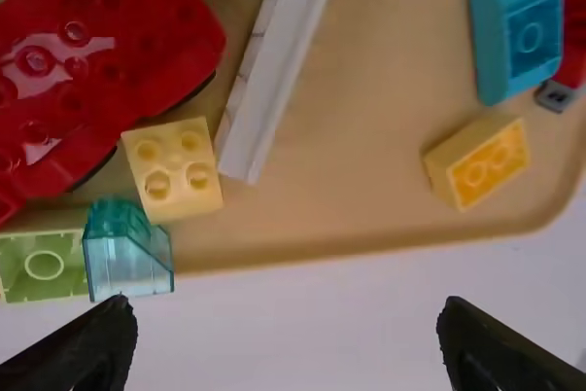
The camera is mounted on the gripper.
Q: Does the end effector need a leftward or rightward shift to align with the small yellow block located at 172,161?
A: Left, as far as I can tell.
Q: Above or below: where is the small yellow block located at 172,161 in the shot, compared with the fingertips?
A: The small yellow block located at 172,161 appears above the fingertips in the shot.
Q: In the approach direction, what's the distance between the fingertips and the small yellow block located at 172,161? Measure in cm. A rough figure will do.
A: 7 cm in the pointing direction.
